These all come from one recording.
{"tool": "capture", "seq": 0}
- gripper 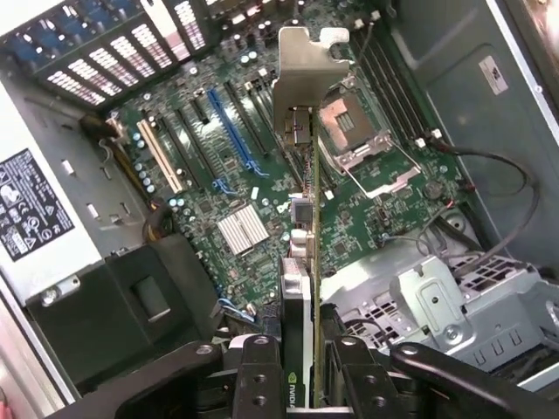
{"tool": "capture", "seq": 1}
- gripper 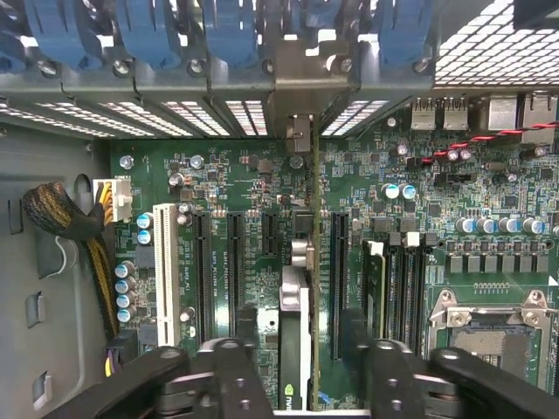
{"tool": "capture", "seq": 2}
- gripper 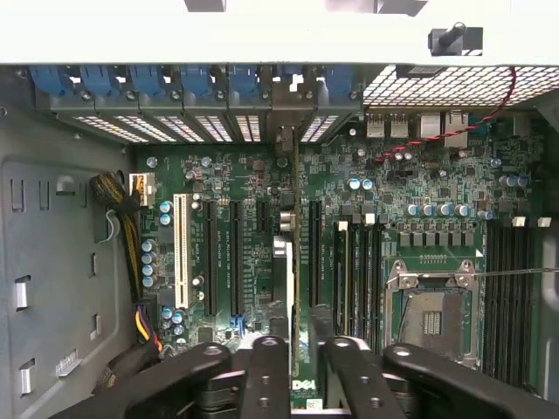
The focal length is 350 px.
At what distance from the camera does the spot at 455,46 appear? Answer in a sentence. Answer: From the viewpoint of this photo, the spot at 455,46 is 4.7 inches away.
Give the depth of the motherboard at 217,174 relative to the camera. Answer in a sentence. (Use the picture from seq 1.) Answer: Seen from the camera, the motherboard at 217,174 lies at a depth of 8.0 inches.
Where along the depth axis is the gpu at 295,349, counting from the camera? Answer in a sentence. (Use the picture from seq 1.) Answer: From where the picture was taken, the gpu at 295,349 is about 5.3 inches away.
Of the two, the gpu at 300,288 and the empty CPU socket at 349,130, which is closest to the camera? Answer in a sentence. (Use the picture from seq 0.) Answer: From the camera's viewpoint, the closer of the gpu at 300,288 and the empty CPU socket at 349,130 is the gpu.
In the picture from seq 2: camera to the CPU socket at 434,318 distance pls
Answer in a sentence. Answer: The CPU socket at 434,318 appears at a camera distance of 10.9 inches.
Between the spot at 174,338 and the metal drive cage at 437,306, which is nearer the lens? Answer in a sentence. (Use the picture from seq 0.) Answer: From the camera's viewpoint, the closer of the metal drive cage at 437,306 and the spot at 174,338 is the spot at 174,338.
